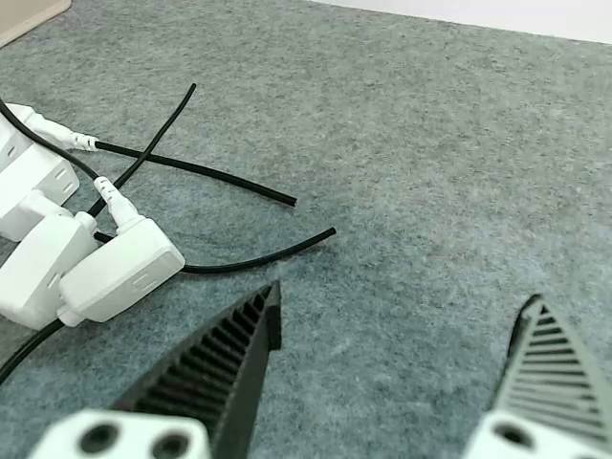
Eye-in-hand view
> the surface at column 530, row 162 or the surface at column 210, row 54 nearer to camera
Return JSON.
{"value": "surface at column 530, row 162"}
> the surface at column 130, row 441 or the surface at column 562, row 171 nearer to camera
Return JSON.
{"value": "surface at column 130, row 441"}
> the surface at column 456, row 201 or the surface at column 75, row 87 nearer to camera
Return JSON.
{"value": "surface at column 456, row 201"}
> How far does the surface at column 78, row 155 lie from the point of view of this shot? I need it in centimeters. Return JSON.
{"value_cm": 27.2}
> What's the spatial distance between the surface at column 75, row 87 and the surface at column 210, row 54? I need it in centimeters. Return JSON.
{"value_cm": 10.5}
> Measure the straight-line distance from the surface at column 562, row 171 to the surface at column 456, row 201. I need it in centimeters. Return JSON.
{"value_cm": 7.7}
